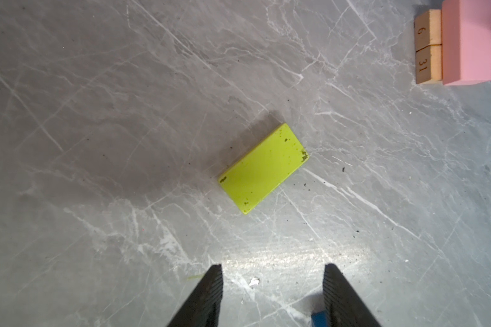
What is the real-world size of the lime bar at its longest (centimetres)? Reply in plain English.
close to 6.0 cm

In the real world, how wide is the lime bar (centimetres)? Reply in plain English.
3.0 cm

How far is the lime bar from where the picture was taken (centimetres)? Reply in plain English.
It's roughly 14.9 cm from the lens.

